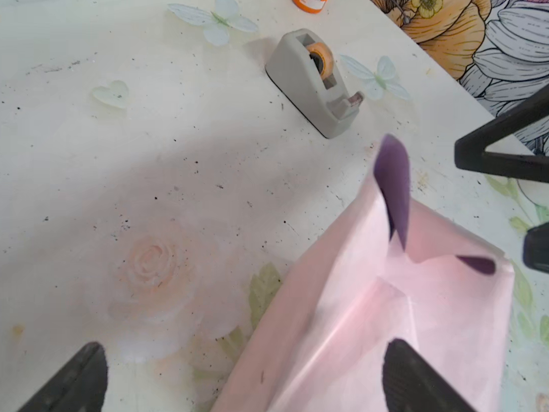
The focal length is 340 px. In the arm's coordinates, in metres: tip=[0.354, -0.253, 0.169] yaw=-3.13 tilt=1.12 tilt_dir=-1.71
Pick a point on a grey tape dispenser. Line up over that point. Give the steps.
Grey tape dispenser: at (318, 84)
Going straight down, the gripper lands at: (169, 406)
Gap right in the picture ≈ 0.124 m
Gap up in the picture ≈ 0.279 m
Picture right, in the arm's axes = (cos(yaw), sin(yaw)) = (cos(-3.13), sin(-3.13)) = (-1.000, -0.012)
Picture up, in the arm's axes = (-sin(yaw), cos(yaw)) = (0.012, -1.000)
Move = gap right × picture right + gap up × picture up = 0.124 × (-1.000, -0.012) + 0.279 × (0.012, -1.000) = (-0.121, -0.280) m
Target = tip + move = (0.354, -0.253) + (-0.121, -0.280) = (0.233, -0.533) m
Distance to move = √((-0.121)² + (-0.280)²) = 0.305 m
Already lined up (within 0.02 m)? 0.305 ≥ 0.02, so no
